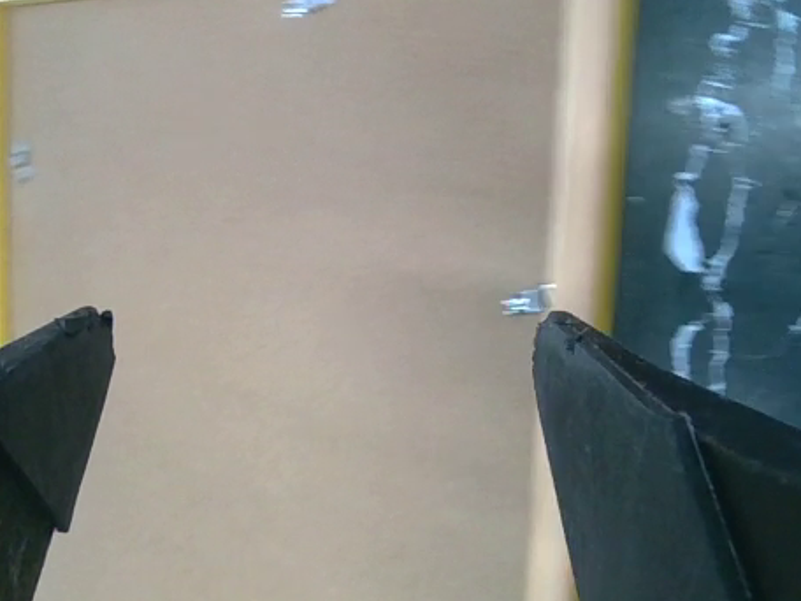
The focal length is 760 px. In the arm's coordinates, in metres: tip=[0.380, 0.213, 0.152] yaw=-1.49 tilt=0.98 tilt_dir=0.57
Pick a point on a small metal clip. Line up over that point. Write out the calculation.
Small metal clip: at (527, 303)
Spot straight below the gripper: (553, 272)
Gap right in the image ≈ -0.010 m
Gap up in the image ≈ -0.011 m
Image right, in the arm's axes = (cos(yaw), sin(yaw)) = (cos(-1.49), sin(-1.49)) = (0.081, -0.997)
Image up, in the arm's axes = (-sin(yaw), cos(yaw)) = (0.997, 0.081)
Move = gap right × image right + gap up × image up = -0.010 × (0.081, -0.997) + (-0.011) × (0.997, 0.081) = (-0.012, 0.009) m
Target = tip + move = (0.380, 0.213) + (-0.012, 0.009) = (0.368, 0.222) m
Distance to move = √((-0.012)² + 0.009²) = 0.015 m
Lined up before moving (within 0.02 m)? 0.015 < 0.02, so yes
